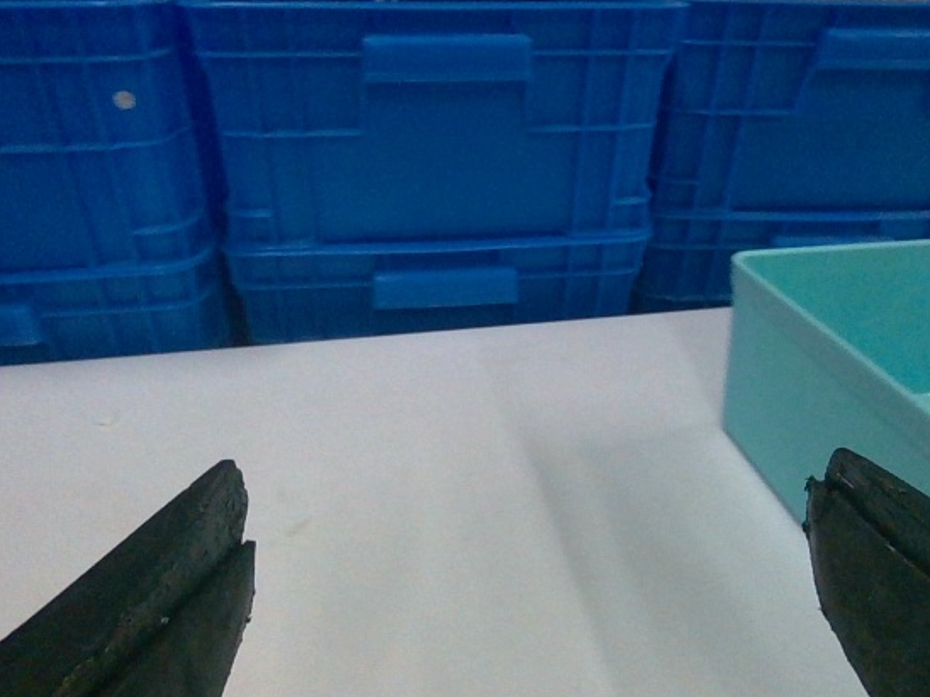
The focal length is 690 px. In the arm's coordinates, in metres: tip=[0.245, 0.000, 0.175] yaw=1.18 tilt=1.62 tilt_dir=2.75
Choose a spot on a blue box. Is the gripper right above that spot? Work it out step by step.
Blue box: at (800, 351)
Spot straight below the gripper: below the image
Gap right in the image ≈ 0.134 m
Gap up in the image ≈ 0.182 m
Image right, in the arm's axes = (cos(yaw), sin(yaw)) = (cos(1.18), sin(1.18)) = (0.381, 0.925)
Image up, in the arm's axes = (-sin(yaw), cos(yaw)) = (-0.925, 0.381)
Move = gap right · image right + gap up · image up = 0.134 · (0.381, 0.925) + 0.182 · (-0.925, 0.381) = (-0.117, 0.193) m
Goal = tip + move = (0.245, 0.000) + (-0.117, 0.193) = (0.128, 0.193) m
Length of the move = √((-0.117)² + 0.193²) = 0.226 m
Lined up (within 0.02 m)? 0.226 ≥ 0.02, so no
